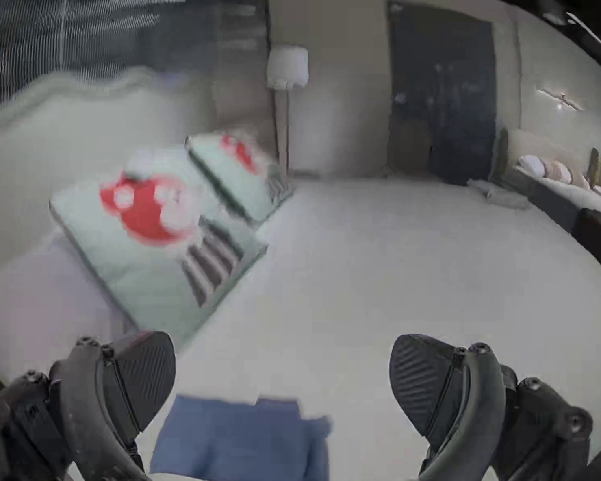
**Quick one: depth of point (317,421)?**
276 millimeters

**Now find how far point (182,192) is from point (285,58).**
1766 millimeters

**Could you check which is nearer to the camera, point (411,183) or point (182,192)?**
point (182,192)

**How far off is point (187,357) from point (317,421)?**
259 millimeters

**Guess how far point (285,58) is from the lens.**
1550 millimeters

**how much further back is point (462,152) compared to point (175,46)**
1500 millimeters

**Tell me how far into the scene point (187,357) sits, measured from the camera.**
367 millimeters

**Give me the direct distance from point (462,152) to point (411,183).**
1983 millimeters

